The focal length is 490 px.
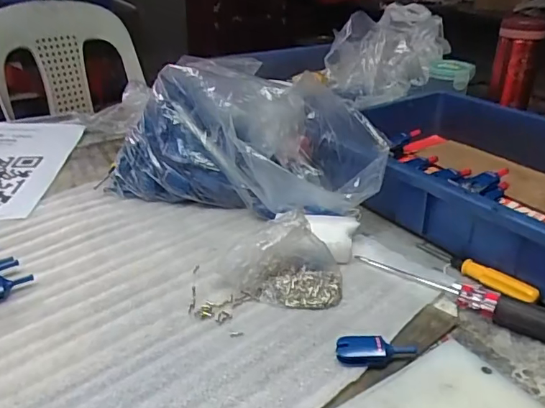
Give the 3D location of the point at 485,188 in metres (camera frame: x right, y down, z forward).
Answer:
(0.251, -0.018, 0.572)

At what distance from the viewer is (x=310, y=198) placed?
0.50 meters

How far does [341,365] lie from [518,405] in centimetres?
11.8

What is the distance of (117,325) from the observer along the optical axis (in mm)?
390

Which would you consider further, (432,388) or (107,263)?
(107,263)

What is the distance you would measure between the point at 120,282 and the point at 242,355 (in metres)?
0.14

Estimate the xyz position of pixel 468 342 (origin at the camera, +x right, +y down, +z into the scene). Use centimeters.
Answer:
(15.4, 10.9, 38.2)

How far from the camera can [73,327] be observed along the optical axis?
0.39 m

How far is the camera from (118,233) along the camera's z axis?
0.52 meters

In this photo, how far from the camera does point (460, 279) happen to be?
0.45 meters

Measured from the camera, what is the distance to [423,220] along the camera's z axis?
1.628 feet

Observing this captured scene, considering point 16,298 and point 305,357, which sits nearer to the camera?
point 305,357

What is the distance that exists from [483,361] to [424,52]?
668 mm

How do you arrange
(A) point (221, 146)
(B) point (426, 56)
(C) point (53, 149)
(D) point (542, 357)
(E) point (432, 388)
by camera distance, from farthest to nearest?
(B) point (426, 56)
(C) point (53, 149)
(A) point (221, 146)
(D) point (542, 357)
(E) point (432, 388)

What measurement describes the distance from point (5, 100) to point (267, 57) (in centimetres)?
60.0

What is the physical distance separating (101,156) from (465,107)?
22.16 inches

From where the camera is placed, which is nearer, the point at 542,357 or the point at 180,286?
the point at 542,357

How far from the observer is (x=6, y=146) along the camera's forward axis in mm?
713

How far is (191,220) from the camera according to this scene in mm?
540

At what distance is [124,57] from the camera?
1.32 meters

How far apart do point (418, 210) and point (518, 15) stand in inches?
82.96

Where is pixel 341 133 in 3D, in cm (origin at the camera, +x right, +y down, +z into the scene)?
(7.8, -7.9, 55.1)

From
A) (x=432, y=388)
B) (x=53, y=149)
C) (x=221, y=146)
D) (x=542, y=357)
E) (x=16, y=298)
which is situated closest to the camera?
(x=432, y=388)
